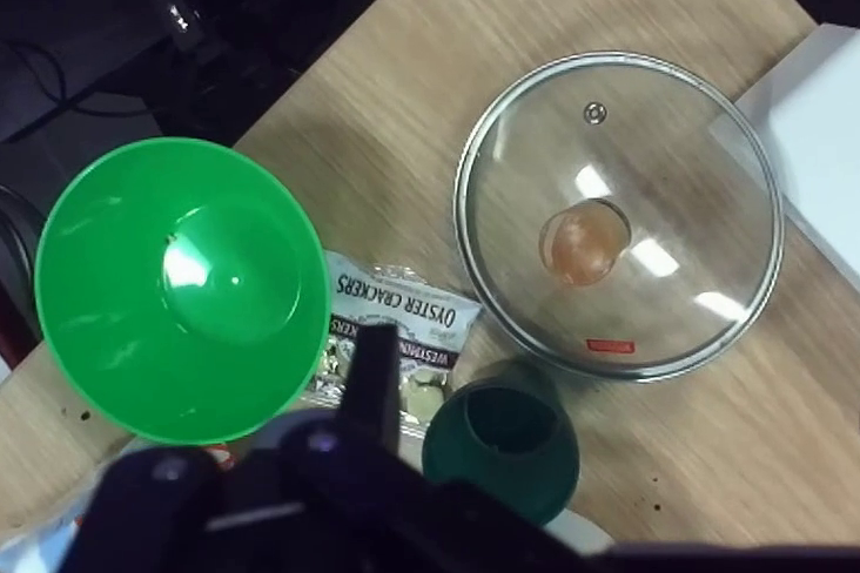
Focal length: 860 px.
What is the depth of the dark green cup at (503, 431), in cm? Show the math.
True span ≈ 7.6 cm
Edges: (442, 406), (580, 463)
Apparent span = √((580 - 442)² + (463 - 406)²) = 149 px
Distance = focal length · true span / apparent span = 860 · 7.6 / 149 = 43.9 cm
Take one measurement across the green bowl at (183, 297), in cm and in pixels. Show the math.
True span ≈ 15.4 cm
Edges: (73, 181), (291, 400)
Apparent span = √((291 - 73)² + (400 - 181)²) = 309 px
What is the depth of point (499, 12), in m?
0.470
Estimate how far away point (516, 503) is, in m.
0.421
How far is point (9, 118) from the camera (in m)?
0.526
